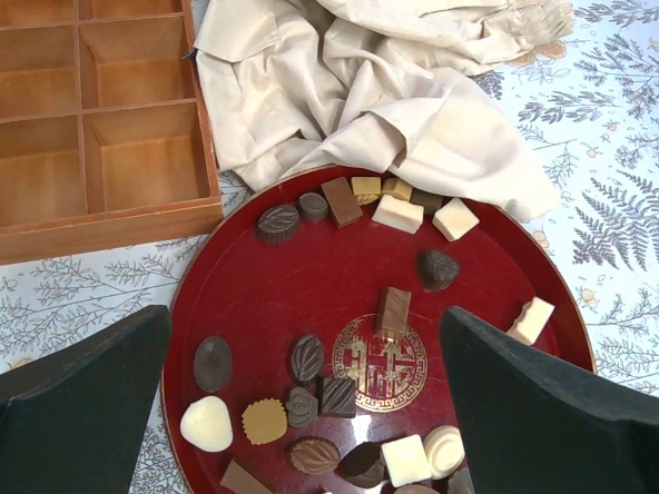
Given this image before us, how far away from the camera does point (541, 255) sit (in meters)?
0.370

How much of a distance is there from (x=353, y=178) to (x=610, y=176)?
0.800ft

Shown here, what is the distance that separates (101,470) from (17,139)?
0.327 metres

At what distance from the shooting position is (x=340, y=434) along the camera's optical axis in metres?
0.318

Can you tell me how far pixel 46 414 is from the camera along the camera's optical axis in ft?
0.258

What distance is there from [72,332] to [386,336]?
0.725 ft

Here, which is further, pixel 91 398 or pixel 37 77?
pixel 37 77

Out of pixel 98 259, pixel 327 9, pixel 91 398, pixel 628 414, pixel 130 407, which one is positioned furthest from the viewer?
pixel 327 9

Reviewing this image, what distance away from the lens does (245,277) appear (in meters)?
0.349

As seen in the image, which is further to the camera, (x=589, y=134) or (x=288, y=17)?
(x=589, y=134)

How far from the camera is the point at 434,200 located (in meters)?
0.380

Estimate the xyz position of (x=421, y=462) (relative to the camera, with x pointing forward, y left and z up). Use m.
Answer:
(0.308, -0.059, -0.139)

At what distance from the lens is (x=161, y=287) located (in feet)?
1.132

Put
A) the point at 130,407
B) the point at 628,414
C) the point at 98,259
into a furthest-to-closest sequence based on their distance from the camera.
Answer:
the point at 98,259
the point at 130,407
the point at 628,414

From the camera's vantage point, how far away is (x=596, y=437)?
2.77 inches

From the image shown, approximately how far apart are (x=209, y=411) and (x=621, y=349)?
31.7 cm

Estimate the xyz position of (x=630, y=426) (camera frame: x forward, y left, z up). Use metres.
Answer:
(0.063, -0.039, -0.024)

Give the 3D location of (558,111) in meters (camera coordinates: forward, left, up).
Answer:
(0.458, -0.215, 0.127)

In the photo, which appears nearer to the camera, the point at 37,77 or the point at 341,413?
the point at 341,413

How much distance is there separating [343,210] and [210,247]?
10.3 cm

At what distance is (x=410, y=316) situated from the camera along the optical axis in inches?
14.14

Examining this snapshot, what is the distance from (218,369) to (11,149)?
0.230m

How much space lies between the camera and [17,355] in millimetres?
312
